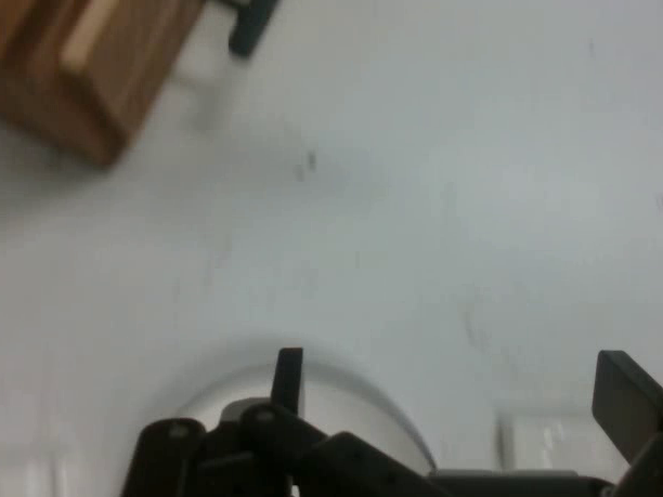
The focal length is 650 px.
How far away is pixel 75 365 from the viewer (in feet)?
1.330

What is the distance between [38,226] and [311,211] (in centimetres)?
17.4

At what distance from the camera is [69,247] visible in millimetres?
420

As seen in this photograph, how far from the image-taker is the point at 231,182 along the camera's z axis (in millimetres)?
436

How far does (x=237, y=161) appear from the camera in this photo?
0.440 m

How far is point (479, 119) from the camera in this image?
0.456 metres

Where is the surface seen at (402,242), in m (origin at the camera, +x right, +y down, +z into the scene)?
(0.047, -0.004, 0.434)

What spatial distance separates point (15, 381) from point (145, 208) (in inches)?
5.15

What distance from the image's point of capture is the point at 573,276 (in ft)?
1.428

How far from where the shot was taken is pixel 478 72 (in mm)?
464

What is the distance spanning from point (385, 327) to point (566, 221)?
0.469 ft

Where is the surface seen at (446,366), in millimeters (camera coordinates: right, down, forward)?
(74, 76, 419)

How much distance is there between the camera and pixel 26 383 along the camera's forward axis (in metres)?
0.402

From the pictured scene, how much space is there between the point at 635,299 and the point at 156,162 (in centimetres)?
32.8

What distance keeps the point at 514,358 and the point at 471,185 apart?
0.389 feet

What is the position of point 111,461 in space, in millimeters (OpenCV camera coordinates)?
(-134, 130, 403)

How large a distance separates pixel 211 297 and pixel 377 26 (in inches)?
8.85

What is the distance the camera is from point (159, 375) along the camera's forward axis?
40.6 cm
